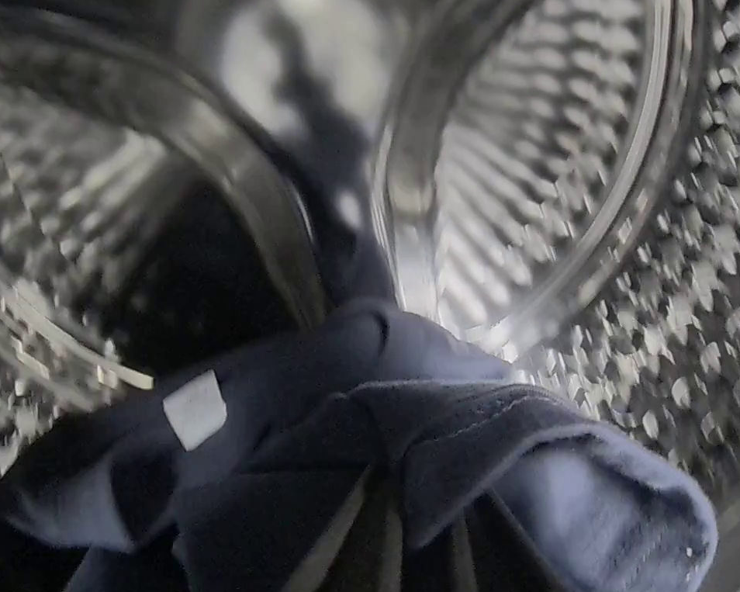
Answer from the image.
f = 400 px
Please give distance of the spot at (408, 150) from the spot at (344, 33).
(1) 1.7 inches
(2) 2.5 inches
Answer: 2
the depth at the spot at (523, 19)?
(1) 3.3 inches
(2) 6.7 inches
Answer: 2
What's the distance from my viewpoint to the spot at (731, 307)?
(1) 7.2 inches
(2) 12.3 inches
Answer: 1
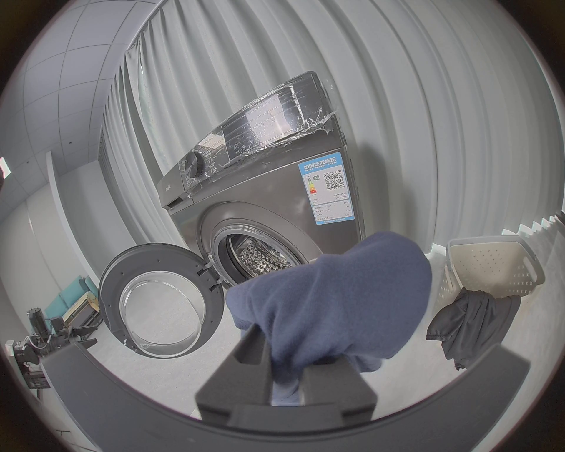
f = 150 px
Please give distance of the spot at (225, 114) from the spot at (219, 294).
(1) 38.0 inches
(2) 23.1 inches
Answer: 1
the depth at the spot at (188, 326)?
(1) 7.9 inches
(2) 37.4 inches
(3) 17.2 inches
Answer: 3
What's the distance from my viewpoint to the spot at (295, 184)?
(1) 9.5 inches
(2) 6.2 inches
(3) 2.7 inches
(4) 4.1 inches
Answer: 1
